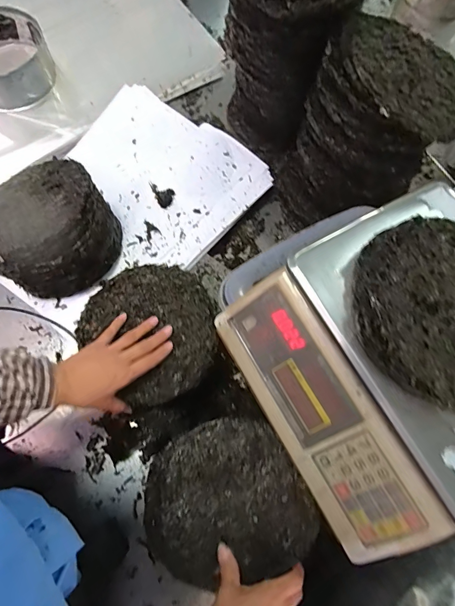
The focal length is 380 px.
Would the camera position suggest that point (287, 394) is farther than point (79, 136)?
No

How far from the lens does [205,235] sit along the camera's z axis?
70.6 centimetres

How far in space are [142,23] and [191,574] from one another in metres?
1.06

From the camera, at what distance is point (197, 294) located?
58.2 cm

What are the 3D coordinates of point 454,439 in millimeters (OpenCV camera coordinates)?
(222, 134, 376)

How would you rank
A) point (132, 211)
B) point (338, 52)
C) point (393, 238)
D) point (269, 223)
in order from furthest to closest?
point (269, 223) > point (132, 211) > point (338, 52) > point (393, 238)

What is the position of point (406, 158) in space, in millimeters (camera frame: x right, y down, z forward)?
(265, -214, 589)

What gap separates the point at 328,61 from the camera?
550 mm

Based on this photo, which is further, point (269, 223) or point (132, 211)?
point (269, 223)

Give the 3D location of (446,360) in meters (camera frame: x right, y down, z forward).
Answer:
(0.215, 0.057, 0.381)

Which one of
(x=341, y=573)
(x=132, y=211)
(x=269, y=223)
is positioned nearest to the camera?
(x=341, y=573)

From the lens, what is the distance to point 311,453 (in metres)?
0.44

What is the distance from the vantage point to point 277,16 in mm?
547

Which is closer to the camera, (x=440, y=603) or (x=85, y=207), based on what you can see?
(x=440, y=603)

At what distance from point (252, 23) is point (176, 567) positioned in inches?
29.86

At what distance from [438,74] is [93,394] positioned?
64.7 cm

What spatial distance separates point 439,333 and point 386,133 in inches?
12.49

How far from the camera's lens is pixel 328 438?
429mm

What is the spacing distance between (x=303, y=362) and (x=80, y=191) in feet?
1.35

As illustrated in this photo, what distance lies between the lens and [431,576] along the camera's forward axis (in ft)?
1.49

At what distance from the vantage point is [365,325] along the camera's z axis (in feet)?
1.29

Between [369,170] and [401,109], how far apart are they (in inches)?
3.54

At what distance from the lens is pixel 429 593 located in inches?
17.53
